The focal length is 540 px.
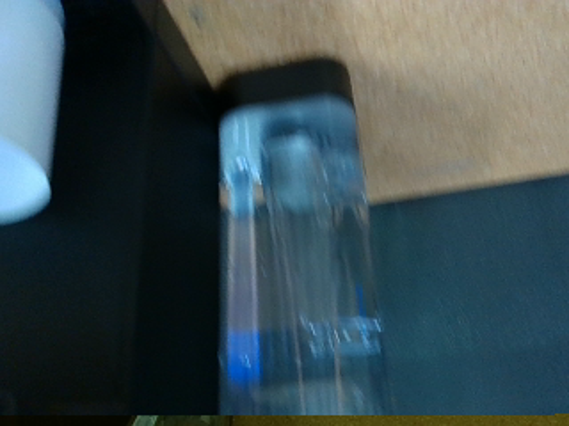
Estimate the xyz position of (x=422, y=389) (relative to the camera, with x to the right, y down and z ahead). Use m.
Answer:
(0.098, 0.136, 0.416)

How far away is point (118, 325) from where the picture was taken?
0.183 metres

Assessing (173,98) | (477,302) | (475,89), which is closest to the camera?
(173,98)

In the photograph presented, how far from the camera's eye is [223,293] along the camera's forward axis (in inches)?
10.48

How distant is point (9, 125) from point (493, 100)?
0.951ft

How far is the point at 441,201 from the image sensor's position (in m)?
0.475

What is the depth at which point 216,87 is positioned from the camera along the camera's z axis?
31.6 cm

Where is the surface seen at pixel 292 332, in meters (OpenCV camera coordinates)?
(-0.001, 0.057, 0.255)

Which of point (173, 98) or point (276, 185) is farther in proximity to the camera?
point (276, 185)

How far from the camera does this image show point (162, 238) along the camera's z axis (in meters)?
0.213

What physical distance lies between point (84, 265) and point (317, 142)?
0.480 ft

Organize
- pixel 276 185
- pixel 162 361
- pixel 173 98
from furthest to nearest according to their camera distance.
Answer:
pixel 276 185 > pixel 173 98 > pixel 162 361

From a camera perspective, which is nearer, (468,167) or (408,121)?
(408,121)

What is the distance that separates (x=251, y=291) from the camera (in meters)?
0.265

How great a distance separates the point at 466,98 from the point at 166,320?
243mm

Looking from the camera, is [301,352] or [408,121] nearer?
[301,352]

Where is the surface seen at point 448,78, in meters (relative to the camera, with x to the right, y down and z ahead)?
(0.094, -0.080, 0.330)

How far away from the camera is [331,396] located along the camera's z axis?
0.242m

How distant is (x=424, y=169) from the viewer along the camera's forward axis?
0.436 m

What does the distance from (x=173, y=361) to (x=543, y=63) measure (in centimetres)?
26.7

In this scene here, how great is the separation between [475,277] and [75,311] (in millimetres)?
338

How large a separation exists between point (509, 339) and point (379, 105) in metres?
0.210

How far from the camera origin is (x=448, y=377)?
1.365ft
